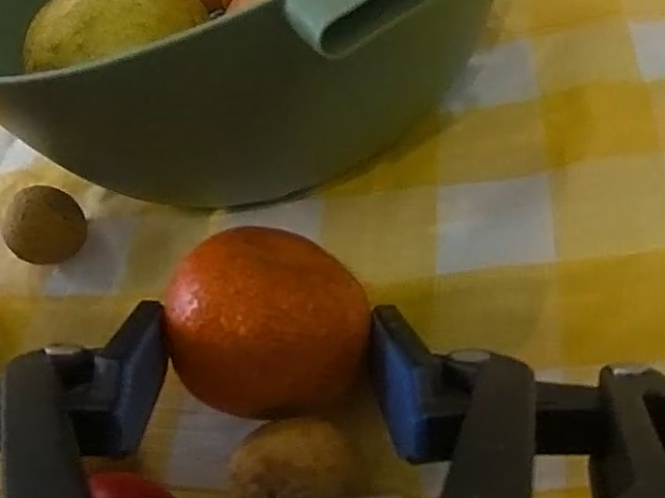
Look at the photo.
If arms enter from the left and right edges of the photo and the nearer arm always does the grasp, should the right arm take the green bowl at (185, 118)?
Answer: No
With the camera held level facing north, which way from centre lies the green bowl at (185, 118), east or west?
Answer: West
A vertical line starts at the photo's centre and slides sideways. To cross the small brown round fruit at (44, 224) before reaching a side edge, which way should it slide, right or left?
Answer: Left
